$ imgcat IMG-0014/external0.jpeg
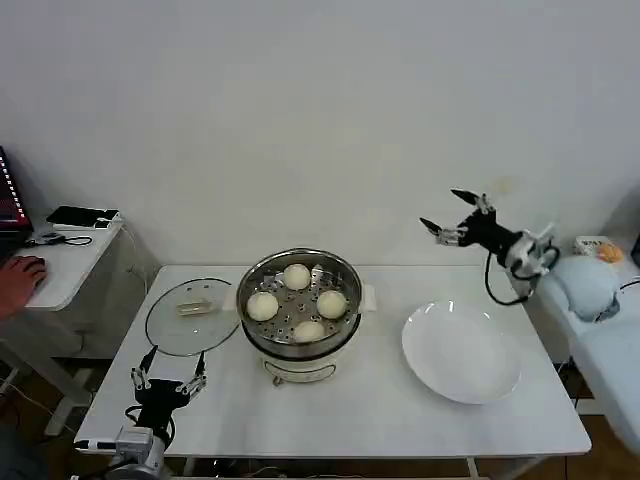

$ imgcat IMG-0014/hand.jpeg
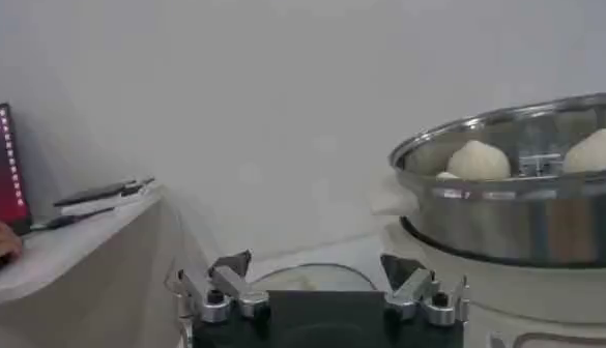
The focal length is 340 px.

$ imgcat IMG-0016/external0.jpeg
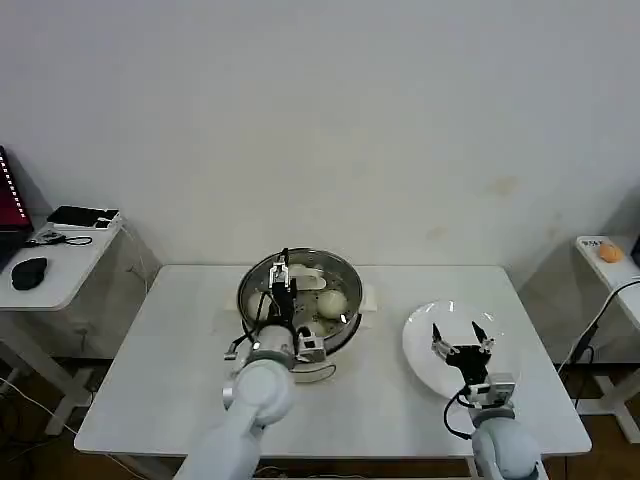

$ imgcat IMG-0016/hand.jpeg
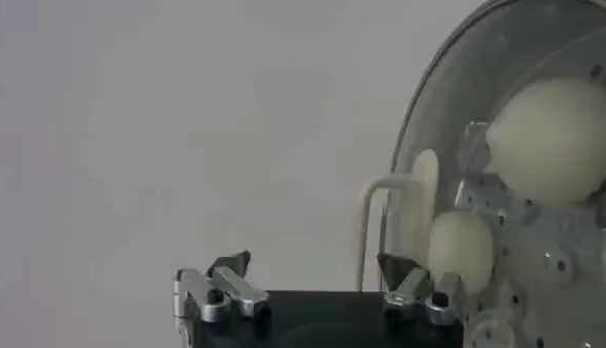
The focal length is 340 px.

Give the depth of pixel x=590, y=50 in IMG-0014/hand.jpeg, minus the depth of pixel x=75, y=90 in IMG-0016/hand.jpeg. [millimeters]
120
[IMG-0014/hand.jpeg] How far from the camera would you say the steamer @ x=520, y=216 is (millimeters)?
251
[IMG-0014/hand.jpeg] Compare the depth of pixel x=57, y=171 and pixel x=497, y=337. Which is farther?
pixel x=57, y=171
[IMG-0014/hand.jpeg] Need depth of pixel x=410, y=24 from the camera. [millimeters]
608
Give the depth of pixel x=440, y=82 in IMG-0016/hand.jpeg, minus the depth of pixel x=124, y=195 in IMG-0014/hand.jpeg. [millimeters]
-372
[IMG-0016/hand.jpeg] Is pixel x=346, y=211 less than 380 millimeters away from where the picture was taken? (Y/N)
N
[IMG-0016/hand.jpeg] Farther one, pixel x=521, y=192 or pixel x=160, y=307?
pixel x=160, y=307
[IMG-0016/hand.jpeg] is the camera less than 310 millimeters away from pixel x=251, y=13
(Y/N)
N
